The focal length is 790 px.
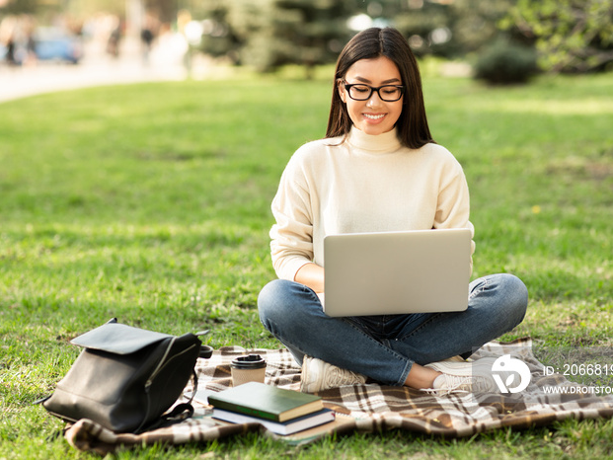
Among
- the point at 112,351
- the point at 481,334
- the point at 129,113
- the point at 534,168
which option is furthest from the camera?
the point at 129,113

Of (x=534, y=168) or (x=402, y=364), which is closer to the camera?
(x=402, y=364)

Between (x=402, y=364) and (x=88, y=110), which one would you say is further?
(x=88, y=110)

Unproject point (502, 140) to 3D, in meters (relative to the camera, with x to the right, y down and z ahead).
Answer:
(2.45, -1.11, 9.77)

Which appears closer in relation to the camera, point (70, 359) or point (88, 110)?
point (70, 359)

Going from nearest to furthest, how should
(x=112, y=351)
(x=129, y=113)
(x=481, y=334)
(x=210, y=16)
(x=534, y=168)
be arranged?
(x=112, y=351) < (x=481, y=334) < (x=534, y=168) < (x=129, y=113) < (x=210, y=16)

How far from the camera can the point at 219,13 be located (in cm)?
2001

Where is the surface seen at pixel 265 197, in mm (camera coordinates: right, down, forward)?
(-415, -321, 7877)

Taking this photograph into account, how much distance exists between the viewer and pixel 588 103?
12.0 metres

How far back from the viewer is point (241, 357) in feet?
11.0

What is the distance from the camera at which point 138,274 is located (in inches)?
211

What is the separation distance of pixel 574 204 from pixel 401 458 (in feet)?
16.5

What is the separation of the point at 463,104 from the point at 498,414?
10214 mm

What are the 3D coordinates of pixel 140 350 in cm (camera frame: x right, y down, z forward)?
(-59, 43, 279)

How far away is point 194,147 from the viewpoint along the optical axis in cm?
1030

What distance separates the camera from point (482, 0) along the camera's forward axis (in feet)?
52.5

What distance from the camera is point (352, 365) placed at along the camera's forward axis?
3277 millimetres

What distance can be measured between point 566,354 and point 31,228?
4.66 m

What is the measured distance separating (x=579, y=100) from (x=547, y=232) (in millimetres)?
6948

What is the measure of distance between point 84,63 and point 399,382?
3051 centimetres

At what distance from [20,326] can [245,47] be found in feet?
54.0

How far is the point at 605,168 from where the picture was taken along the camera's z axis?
8.23 metres

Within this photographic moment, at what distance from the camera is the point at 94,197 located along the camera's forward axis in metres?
7.92
